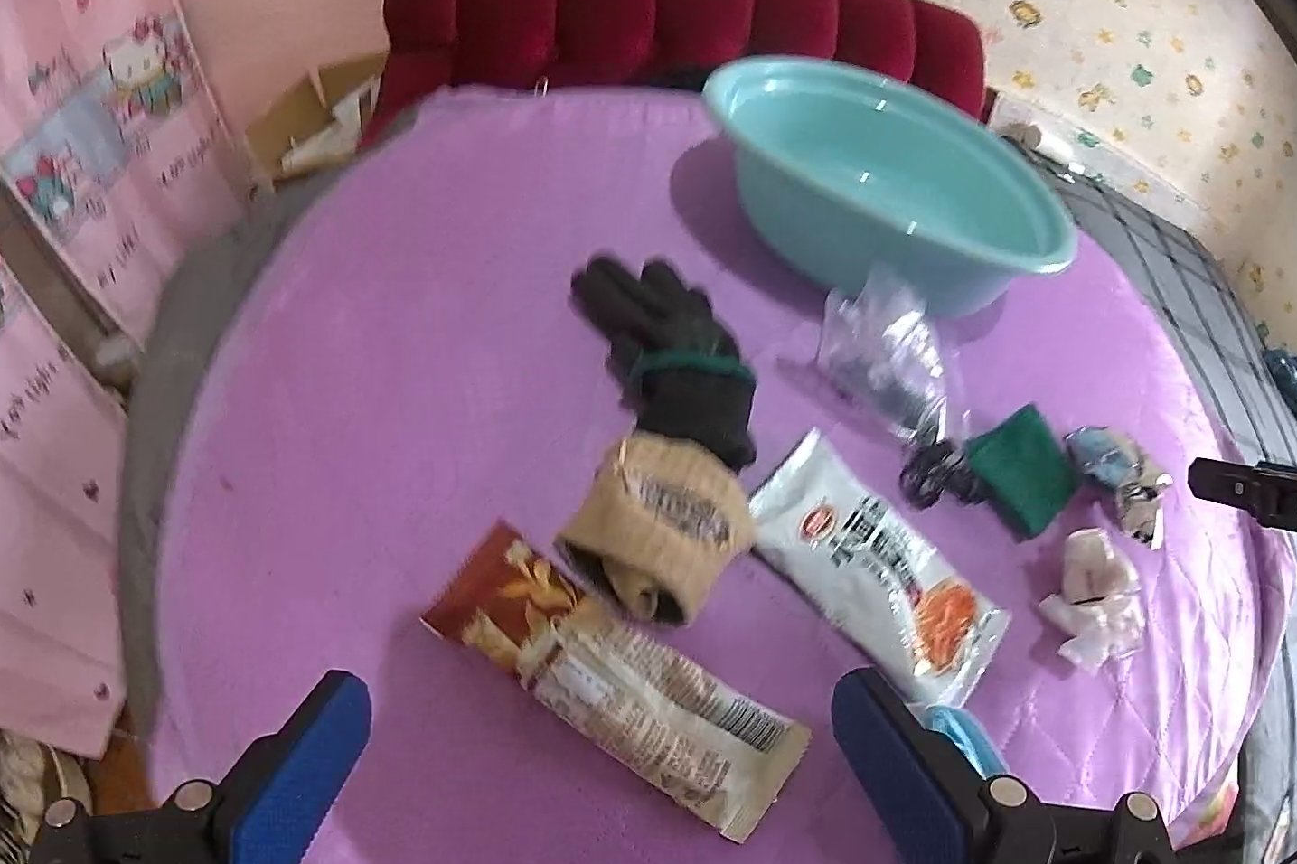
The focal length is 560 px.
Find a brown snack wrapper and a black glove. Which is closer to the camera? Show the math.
Brown snack wrapper: pixel (719, 752), depth ≈ 20.2 cm
Black glove: pixel (689, 377), depth ≈ 23.7 cm
Compare the depths: 20.2 < 23.7
Answer: brown snack wrapper
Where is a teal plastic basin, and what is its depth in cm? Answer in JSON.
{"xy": [859, 169], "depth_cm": 36.7}
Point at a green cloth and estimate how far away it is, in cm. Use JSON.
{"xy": [1020, 458], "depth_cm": 25.0}
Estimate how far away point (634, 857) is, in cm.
19.2
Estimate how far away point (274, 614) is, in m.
0.23
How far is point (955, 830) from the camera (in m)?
0.06
